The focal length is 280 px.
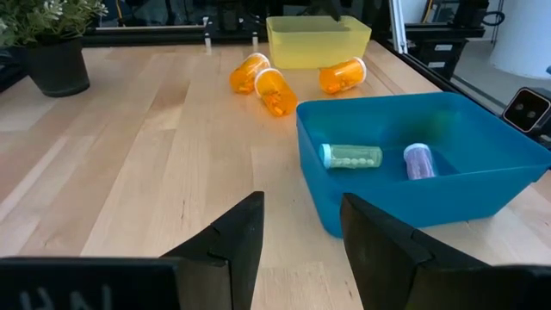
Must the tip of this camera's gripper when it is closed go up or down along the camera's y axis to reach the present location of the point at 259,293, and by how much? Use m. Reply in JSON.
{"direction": "down", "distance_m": 0.077}

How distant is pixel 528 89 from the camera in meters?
0.335

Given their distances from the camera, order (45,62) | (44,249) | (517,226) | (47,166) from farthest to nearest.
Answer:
1. (45,62)
2. (47,166)
3. (517,226)
4. (44,249)

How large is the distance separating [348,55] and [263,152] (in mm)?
314

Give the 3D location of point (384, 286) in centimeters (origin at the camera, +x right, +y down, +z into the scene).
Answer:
(2.7, 3.3, 7.0)

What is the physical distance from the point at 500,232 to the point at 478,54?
3386 mm

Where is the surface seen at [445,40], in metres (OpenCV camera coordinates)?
(0.428, -0.299, 0.704)

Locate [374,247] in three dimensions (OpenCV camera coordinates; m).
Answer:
(0.026, 0.024, 0.076)

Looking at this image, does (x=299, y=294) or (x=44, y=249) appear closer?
(x=299, y=294)

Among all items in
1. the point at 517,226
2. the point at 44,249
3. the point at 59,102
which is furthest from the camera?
the point at 59,102

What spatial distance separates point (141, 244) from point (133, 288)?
0.718 ft

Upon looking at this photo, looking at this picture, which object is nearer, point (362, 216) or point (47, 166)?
point (362, 216)

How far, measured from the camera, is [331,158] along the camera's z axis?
0.290m

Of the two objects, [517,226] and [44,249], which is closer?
[44,249]

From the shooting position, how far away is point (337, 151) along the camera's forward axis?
29.2 centimetres

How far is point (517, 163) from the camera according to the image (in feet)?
0.775

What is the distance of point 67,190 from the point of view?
0.272 m

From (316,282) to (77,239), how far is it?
0.644 feet

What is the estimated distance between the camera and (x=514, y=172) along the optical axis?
0.199m

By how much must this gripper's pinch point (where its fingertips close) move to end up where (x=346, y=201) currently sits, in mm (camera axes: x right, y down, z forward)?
(14, -4, -12)

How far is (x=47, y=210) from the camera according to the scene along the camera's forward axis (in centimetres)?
25.1

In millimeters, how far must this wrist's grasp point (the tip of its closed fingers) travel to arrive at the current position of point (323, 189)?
105

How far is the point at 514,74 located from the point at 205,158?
3102mm

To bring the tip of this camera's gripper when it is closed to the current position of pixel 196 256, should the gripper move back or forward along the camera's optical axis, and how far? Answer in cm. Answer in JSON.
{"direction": "back", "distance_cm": 4.9}

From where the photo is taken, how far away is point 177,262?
3.9 cm

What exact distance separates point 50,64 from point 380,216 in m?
0.491

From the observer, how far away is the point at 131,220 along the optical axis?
0.245 m
